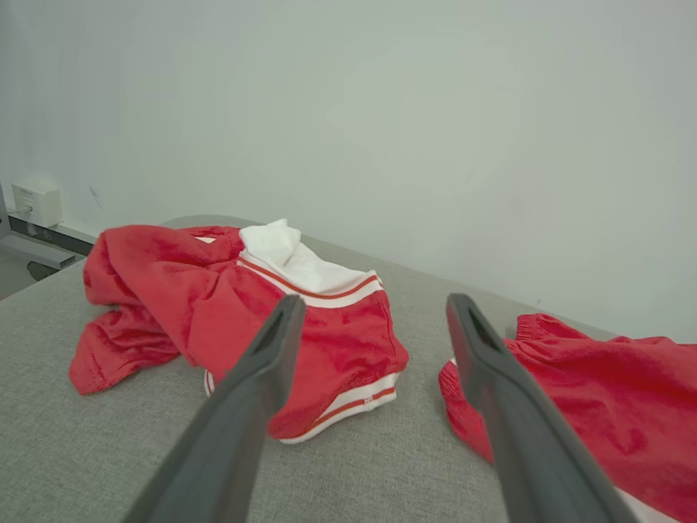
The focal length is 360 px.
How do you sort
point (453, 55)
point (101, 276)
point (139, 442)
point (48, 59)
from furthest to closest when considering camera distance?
1. point (48, 59)
2. point (453, 55)
3. point (101, 276)
4. point (139, 442)

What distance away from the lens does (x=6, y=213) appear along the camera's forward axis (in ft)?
2.607

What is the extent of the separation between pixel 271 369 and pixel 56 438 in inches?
7.16

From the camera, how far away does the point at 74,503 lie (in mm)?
156

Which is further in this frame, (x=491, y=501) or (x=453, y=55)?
(x=453, y=55)

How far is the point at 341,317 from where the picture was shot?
24.6 cm

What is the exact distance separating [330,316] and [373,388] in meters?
0.058

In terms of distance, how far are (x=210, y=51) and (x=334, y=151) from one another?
0.941ft

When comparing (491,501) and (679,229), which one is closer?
(491,501)

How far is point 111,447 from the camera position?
18.2 centimetres

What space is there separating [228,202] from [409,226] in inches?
15.21

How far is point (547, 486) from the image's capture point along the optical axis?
2.03 inches

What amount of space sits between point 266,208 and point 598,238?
2.174ft

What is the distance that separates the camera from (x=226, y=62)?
26.48 inches

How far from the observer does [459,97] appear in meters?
0.616

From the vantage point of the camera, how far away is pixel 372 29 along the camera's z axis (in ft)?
1.989

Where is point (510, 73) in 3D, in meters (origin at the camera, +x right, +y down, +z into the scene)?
(0.272, -0.315, 0.588)

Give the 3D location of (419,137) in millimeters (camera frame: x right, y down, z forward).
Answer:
(130, -225, 651)

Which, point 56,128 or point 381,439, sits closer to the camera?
point 381,439

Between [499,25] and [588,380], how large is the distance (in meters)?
0.575

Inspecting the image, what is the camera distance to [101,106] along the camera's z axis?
2.475 ft

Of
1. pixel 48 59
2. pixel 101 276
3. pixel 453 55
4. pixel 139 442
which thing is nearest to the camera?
pixel 139 442

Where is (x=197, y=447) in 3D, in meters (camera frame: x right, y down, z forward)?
(-0.027, 0.033, 0.062)
